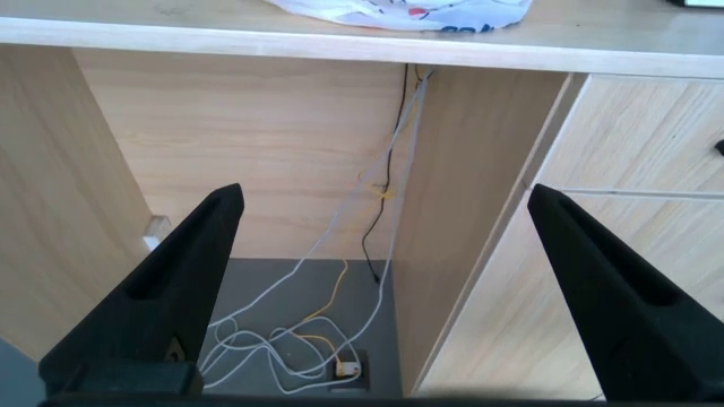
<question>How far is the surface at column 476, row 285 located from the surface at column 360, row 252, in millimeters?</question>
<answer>643</answer>
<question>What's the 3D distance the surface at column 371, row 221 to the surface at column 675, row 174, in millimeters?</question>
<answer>721</answer>
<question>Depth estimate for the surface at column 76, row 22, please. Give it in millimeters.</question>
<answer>244</answer>
